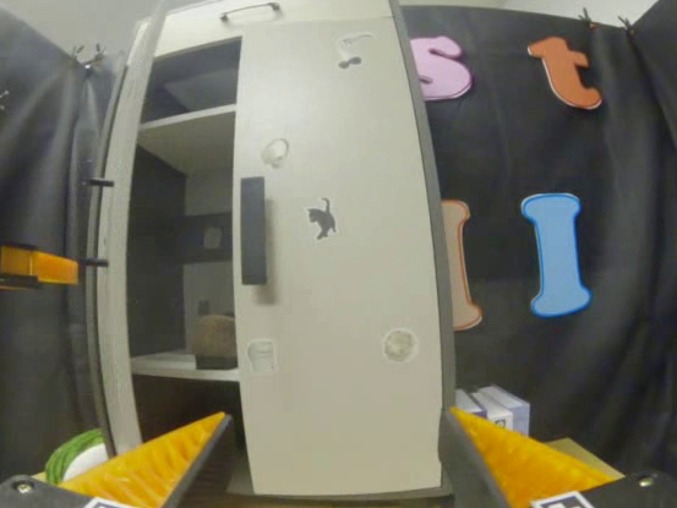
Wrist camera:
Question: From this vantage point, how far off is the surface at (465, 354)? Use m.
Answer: 0.815 m.

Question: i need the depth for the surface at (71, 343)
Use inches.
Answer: 29.9 in.

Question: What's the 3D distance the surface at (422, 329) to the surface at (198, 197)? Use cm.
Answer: 62.6 cm.

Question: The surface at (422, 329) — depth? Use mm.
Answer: 471 mm.

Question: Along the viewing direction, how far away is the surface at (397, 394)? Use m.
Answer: 0.460 m.

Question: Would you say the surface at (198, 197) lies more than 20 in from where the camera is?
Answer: Yes.

